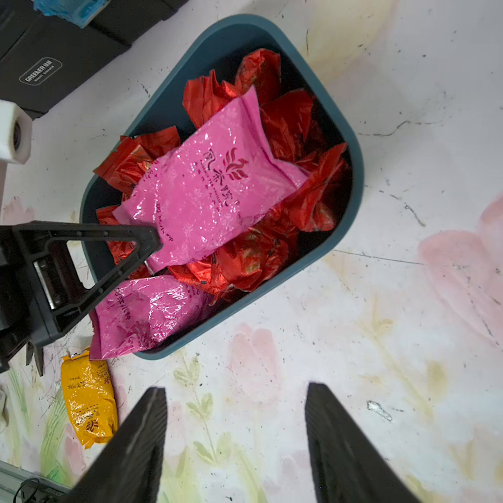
<question>Still short of the red packets @ <291, 115> after the jaws advance 30 centimetres straight ahead? (yes/no)</question>
<answer>No</answer>
<question>Gripper tips nearest to the toolbox @ <10, 33> or the storage box @ <355, 188>?</question>
<answer>The storage box</answer>
<question>How far to go forward till I'm level with the top pink packet @ <207, 188>?</question>
<answer>About 10.0 centimetres</answer>
<question>In end-effector terms, how much left/right and up/down until the tool tip points at the top pink packet @ <207, 188>?</question>
<answer>Left by 1.6 centimetres, up by 3.3 centimetres</answer>
<question>For this frame, decide whether the end effector is aligned with the red packets @ <291, 115> to within 3.5 centimetres. (yes/no)</question>
<answer>No</answer>
